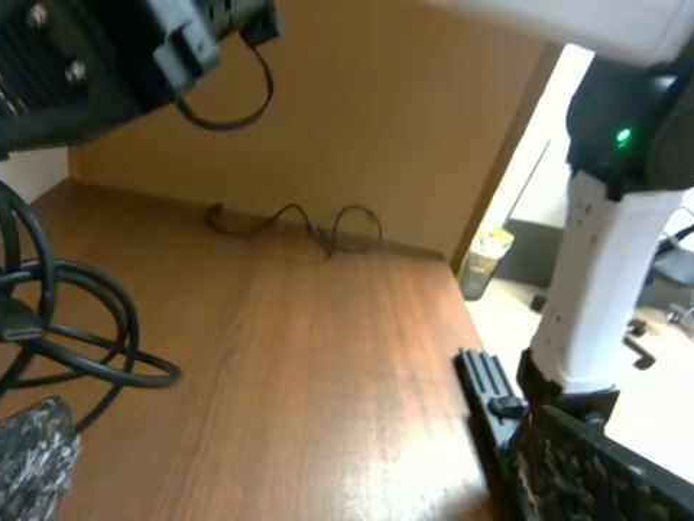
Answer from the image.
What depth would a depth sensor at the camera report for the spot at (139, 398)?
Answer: 0.503 metres
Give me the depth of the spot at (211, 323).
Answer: 0.647 metres
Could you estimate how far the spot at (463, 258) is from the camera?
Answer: 1.042 metres
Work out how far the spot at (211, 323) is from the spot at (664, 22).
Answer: 0.567 metres
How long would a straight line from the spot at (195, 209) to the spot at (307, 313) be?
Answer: 0.380 metres
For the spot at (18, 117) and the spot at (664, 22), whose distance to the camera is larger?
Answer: The spot at (664, 22)
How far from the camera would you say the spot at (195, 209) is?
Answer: 0.942 metres
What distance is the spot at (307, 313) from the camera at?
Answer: 0.724 metres
